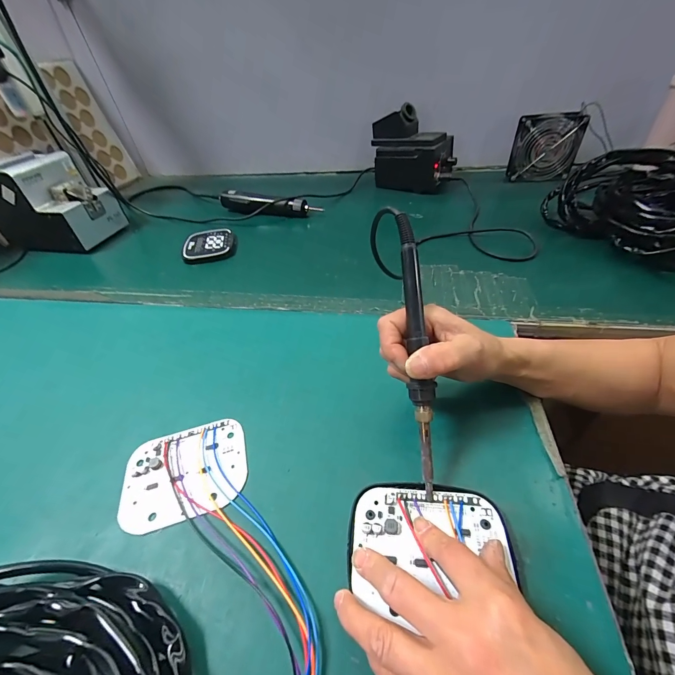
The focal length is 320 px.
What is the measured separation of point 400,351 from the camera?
239 millimetres

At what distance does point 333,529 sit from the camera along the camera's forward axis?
239 mm

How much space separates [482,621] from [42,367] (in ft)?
1.701

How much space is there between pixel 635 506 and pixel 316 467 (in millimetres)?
349

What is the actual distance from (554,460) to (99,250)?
0.808 metres

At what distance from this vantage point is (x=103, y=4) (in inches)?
27.61

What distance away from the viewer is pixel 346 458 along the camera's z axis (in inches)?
11.00

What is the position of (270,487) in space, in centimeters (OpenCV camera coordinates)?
(-5.5, 12.4, 26.3)

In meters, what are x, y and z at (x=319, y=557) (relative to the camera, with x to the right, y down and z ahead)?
(-0.013, 0.156, 0.227)

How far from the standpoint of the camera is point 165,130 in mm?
925

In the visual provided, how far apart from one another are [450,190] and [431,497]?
26.31 inches

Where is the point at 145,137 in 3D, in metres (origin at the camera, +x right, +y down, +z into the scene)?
(-0.560, -0.582, 0.931)

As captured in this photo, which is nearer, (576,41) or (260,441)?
(260,441)

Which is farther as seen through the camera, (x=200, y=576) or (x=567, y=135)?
(x=567, y=135)

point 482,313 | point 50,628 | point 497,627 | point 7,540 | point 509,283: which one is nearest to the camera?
point 497,627

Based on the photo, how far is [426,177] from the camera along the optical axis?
0.687 m

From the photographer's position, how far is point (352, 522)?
0.235m

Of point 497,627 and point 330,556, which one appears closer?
point 497,627

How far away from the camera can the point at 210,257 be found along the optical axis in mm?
562

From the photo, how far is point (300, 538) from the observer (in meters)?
0.235

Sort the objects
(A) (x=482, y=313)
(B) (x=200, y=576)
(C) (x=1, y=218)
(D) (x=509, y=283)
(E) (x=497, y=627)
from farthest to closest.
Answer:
(C) (x=1, y=218) → (D) (x=509, y=283) → (A) (x=482, y=313) → (B) (x=200, y=576) → (E) (x=497, y=627)

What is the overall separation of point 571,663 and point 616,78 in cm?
121.9

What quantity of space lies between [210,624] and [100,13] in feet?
3.720
